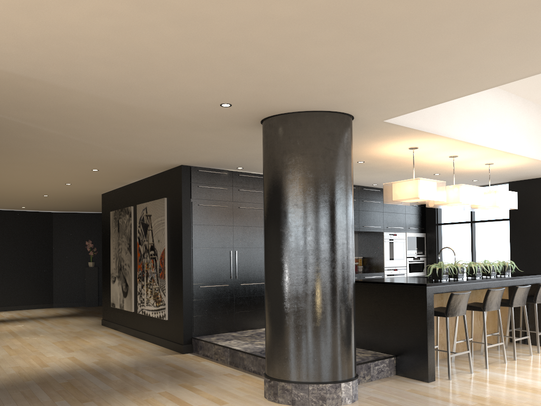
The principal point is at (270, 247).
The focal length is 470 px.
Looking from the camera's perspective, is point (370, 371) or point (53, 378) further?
point (53, 378)

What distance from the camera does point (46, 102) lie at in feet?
13.2

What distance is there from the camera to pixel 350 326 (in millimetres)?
4405

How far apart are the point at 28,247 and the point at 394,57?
1240 cm

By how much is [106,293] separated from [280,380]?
6.13m

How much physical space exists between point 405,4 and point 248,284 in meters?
5.35

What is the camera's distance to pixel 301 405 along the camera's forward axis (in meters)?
4.31

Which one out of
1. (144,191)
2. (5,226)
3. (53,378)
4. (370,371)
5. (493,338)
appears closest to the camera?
(370,371)

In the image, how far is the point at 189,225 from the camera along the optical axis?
6.82 meters

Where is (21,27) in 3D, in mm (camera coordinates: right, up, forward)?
(-1440, 1276, 2701)

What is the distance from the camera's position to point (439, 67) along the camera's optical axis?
11.0 ft

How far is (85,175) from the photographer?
758cm

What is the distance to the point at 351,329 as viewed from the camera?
4426 mm

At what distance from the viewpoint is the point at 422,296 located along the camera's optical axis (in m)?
5.10

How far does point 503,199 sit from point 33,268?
11.9m

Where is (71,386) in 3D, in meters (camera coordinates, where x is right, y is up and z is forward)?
(-2.17, -1.51, 5.10)

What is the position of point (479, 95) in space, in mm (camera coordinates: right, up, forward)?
(2619, 1896, 5831)

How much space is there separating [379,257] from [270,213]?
5.49 m

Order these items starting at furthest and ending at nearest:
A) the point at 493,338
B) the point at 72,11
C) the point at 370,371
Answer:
the point at 493,338
the point at 370,371
the point at 72,11

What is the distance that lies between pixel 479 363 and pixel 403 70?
4.06 meters

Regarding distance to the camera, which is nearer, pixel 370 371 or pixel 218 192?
pixel 370 371

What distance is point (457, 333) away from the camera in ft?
21.1

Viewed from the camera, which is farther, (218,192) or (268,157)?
(218,192)
